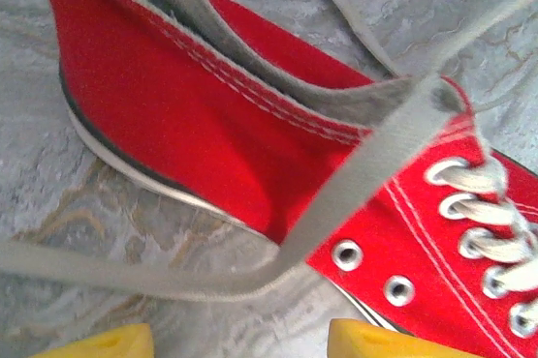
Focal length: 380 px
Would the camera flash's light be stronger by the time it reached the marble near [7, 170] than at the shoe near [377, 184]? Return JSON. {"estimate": "no"}
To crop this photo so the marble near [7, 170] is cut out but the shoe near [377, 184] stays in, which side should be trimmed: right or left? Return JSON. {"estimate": "left"}
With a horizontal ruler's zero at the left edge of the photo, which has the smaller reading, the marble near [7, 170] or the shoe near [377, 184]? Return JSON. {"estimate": "the marble"}
